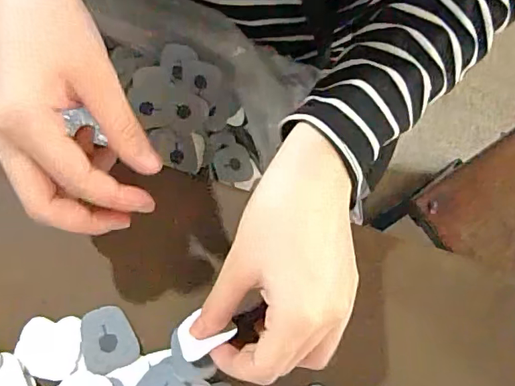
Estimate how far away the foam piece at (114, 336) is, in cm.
30.9
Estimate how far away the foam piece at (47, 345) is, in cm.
30.7
